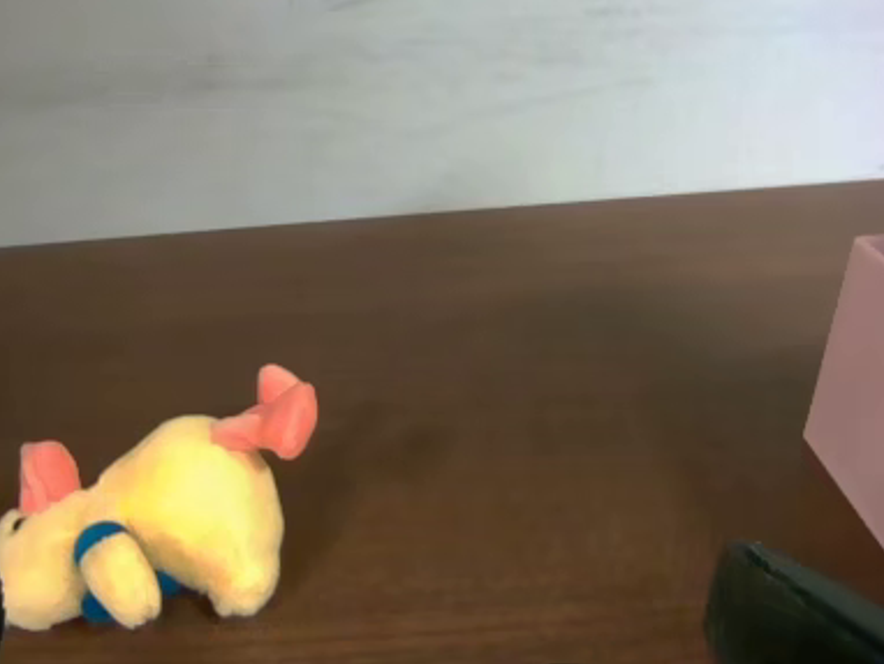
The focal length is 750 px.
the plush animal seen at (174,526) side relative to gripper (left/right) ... Left
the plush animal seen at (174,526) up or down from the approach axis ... Down
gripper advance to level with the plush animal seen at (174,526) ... 6 inches
